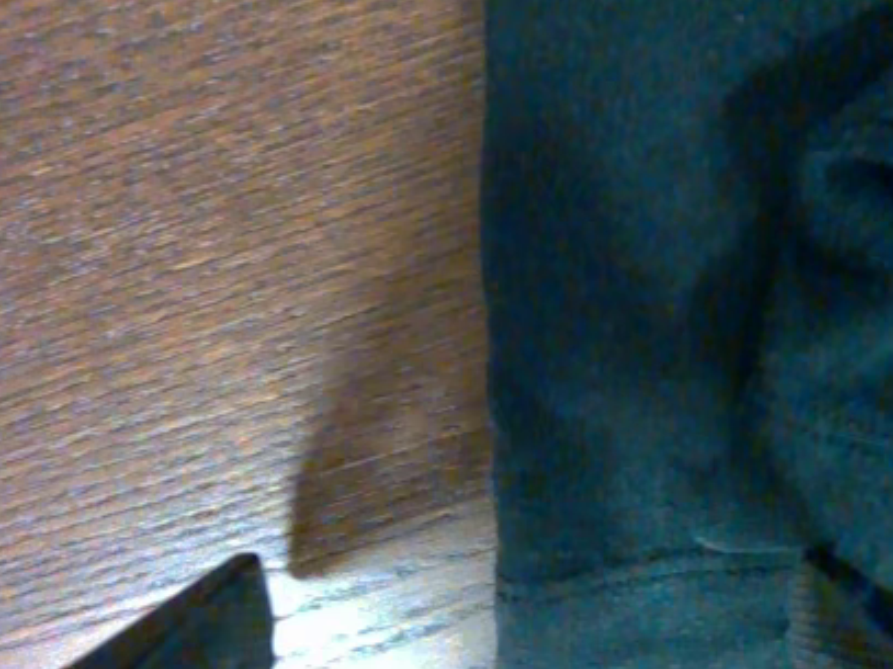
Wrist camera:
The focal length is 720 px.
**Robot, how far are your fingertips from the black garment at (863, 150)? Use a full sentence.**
Measured at the fingertips, my distance to the black garment is 0.069 m.

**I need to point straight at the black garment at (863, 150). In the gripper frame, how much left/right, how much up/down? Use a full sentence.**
The sideways and vertical offset from the gripper's axis to the black garment at (863, 150) is 0.039 m right and 0.055 m up.

